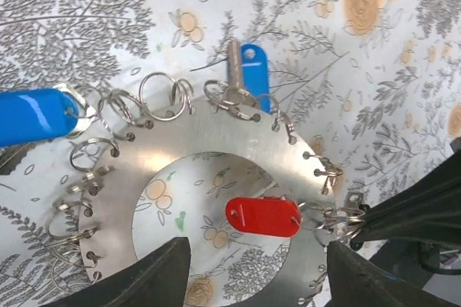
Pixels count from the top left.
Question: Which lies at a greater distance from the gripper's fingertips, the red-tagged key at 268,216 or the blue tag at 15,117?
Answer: The blue tag

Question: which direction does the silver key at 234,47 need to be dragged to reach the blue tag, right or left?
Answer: Left

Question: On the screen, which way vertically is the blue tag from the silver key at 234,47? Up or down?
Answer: Down

